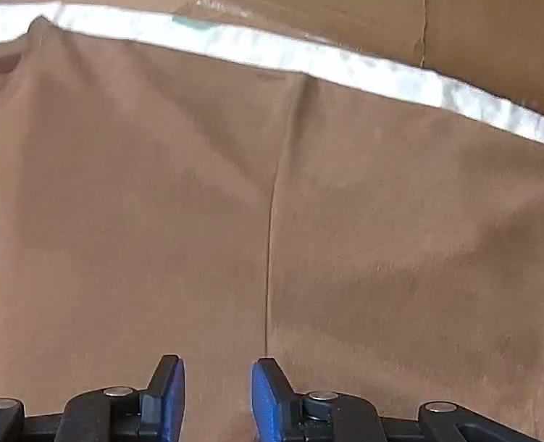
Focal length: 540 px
pixel (59, 204) camera distance ... 0.285 m
the brown T-shirt near (125, 200) camera distance ... 0.286 m
pixel (77, 335) camera distance ... 0.233 m
pixel (508, 367) camera distance ... 0.216 m
